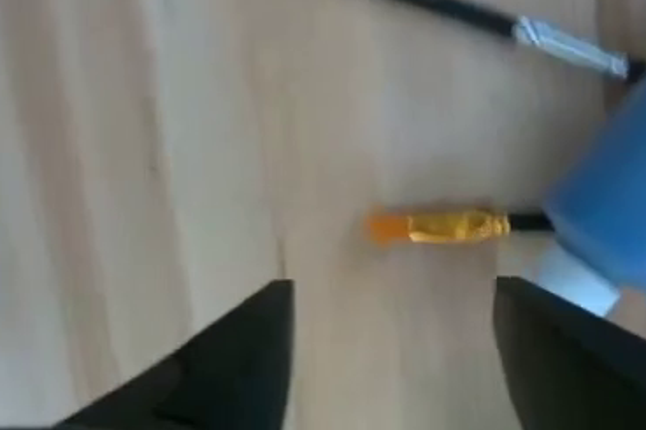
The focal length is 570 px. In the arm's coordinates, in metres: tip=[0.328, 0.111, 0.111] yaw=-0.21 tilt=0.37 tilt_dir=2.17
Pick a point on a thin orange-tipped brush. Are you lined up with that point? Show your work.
Thin orange-tipped brush: pixel (443, 229)
Going straight down, the gripper lands at: (459, 231)
Gap right in the picture ≈ -0.006 m
Gap up in the picture ≈ 0.001 m
Picture right, in the arm's axes = (cos(yaw), sin(yaw)) = (cos(-0.21), sin(-0.21)) = (0.978, -0.208)
Picture up, in the arm's axes = (-sin(yaw), cos(yaw)) = (0.208, 0.978)
Move = gap right * picture right + gap up * picture up = -0.006 * (0.978, -0.208) + 0.001 * (0.208, 0.978) = (-0.006, 0.002) m
Goal = tip + move = (0.328, 0.111) + (-0.006, 0.002) = (0.322, 0.113) m
Length of the move = sqrt((-0.006)^2 + 0.002^2) = 0.006 m
Lined up (within 0.02 m)? 0.006 < 0.02, so yes
